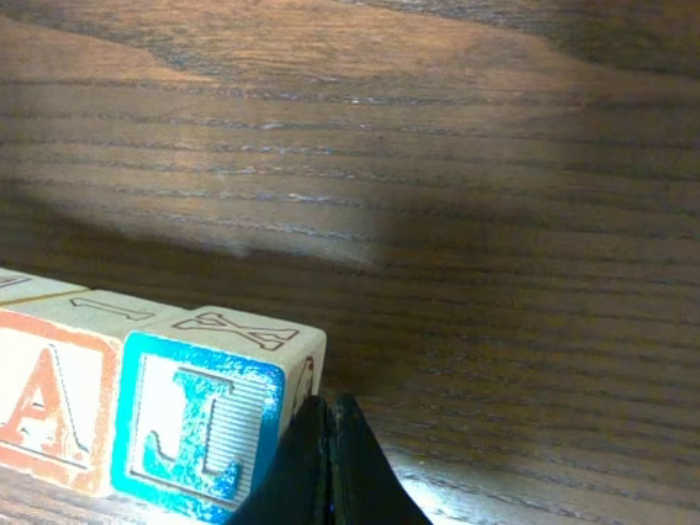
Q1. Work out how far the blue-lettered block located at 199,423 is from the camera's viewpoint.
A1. ~7.7cm

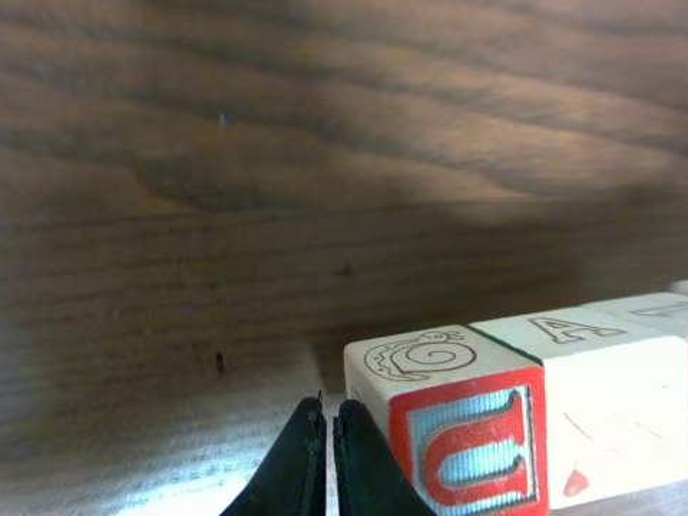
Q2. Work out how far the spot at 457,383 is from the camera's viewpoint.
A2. ~7.8cm

